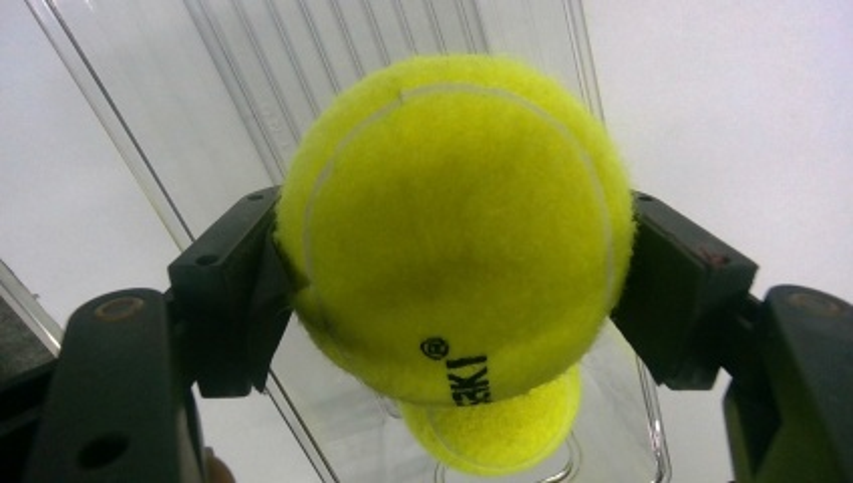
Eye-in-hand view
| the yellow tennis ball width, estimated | 66 mm |
